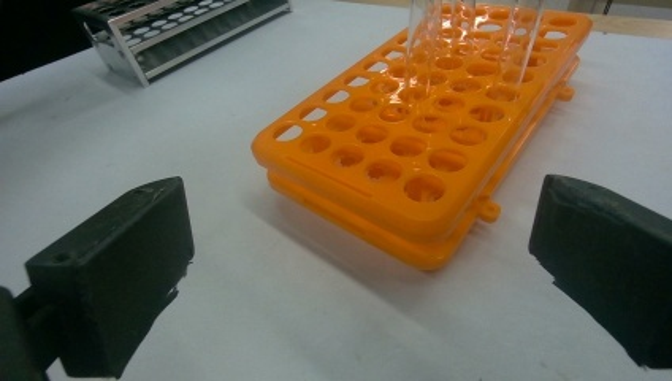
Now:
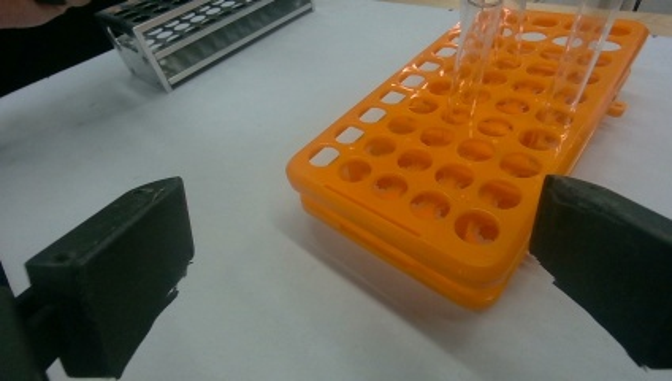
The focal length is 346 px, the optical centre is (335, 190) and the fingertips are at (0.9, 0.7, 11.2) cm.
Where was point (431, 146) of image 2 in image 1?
[388, 121]
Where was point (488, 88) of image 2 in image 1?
[445, 71]
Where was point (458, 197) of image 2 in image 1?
[409, 163]
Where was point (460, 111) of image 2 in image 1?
[417, 91]
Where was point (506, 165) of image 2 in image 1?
[455, 136]
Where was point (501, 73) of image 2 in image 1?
[458, 59]
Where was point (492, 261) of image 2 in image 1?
[435, 216]
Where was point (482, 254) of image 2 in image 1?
[427, 210]
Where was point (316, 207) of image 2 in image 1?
[280, 182]
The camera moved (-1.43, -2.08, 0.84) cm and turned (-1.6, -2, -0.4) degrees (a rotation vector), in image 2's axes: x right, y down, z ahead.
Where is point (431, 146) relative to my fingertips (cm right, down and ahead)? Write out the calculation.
Same point in image 1: (388, 121)
Lens distortion: small
Without the rotation = (388, 121) rotated by (1.6, 2, 0.4) degrees = (401, 111)
Disparity in y = 111 - 146 = -35 px
Pixels from centre = 111 - 190 = -79 px
Depth = (focal length * move down - pixels from centre * move ahead) / disparity = (346 * (-2.08) - (-79) * 0.84) / (-35) = (-719.68 - (-66.36)) / (-35) = -653.32 / (-35) = 18.7 cm
Right of the camera = (x - centre x) * depth / focal length = (431 - 335) * 18.7 / 346 = 5.2 cm
Down from the camera = (y - centre y) * depth / focal length = (146 - 190) * 18.7 / 346 = -2.4 cm
From the fingertips = (right, down, depth) - fingertips = (5.2, -2.4, 18.7) - (0.9, 0.7, 11.2) = (4.3, -3.1, 7.5) cm
Between the fingers? no
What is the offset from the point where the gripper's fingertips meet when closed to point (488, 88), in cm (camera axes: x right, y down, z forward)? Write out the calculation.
Same point in image 1: (445, 71)
Lens distortion: small
Without the rotation = (445, 71) rotated by (1.6, 2, 0.4) degrees = (461, 59)
Disparity in y = 59 - 88 = -29 px
Pixels from centre = 59 - 190 = -131 px
Depth = (focal length * move down - pixels from centre * move ahead) / disparity = (346 * (-2.08) - (-131) * 0.84) / (-29) = (-719.68 - (-110.04)) / (-29) = -609.64 / (-29) = 21.0 cm
Right of the camera = (x - centre x) * depth / focal length = (488 - 335) * 21.0 / 346 = 9.3 cm
Down from the camera = (y - centre y) * depth / focal length = (88 - 190) * 21.0 / 346 = -6.2 cm
From the fingertips = (right, down, depth) - fingertips = (9.3, -6.2, 21.0) - (0.9, 0.7, 11.2) = (8.4, -6.9, 9.8) cm
Between the fingers? no
